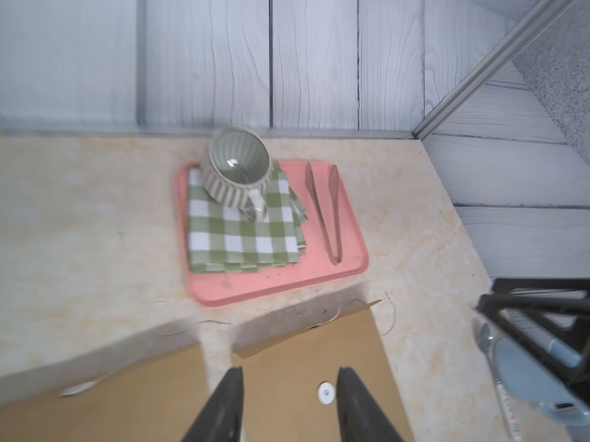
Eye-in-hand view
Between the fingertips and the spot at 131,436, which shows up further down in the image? The spot at 131,436.
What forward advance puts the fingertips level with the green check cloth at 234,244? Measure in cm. 24.9 centimetres.
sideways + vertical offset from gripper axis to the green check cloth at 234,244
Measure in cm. Left by 7.0 centimetres; down by 8.5 centimetres.
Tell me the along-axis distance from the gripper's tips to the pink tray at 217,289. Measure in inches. 8.2 inches.
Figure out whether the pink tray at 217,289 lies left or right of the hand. Left.
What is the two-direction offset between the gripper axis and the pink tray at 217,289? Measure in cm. Left by 9.1 centimetres; down by 12.7 centimetres.
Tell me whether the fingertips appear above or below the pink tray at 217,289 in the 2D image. Below.
